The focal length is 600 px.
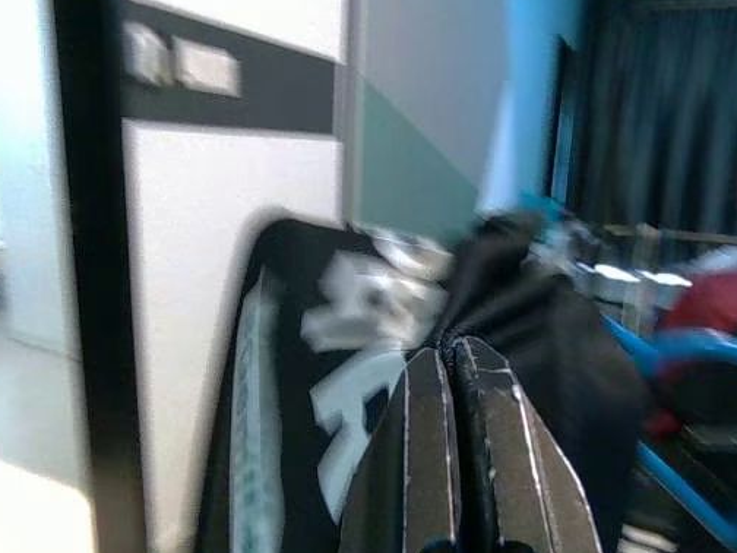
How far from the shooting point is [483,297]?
0.134 meters

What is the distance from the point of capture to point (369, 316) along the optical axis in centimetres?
15.9

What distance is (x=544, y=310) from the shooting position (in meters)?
0.131

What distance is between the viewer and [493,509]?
0.068m

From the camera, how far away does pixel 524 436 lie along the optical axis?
0.076m

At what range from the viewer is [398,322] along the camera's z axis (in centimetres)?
15.0

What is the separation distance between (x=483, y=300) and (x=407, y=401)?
2.29 inches

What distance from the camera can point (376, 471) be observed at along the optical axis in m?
0.073

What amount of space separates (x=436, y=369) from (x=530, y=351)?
5.2cm

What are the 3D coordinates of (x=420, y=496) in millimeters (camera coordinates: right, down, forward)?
(6, 25, 68)

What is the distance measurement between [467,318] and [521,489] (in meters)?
0.061

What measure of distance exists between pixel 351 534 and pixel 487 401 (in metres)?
0.025

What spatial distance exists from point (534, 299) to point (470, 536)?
7.2 centimetres

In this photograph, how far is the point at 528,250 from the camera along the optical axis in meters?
0.132

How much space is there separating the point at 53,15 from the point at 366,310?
43.55 inches

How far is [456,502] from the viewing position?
68mm

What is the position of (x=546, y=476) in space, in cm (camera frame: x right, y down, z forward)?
(2.2, 2.5, 7.1)

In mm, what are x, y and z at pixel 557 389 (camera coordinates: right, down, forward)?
(42, 25, 130)

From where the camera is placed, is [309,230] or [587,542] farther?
[309,230]
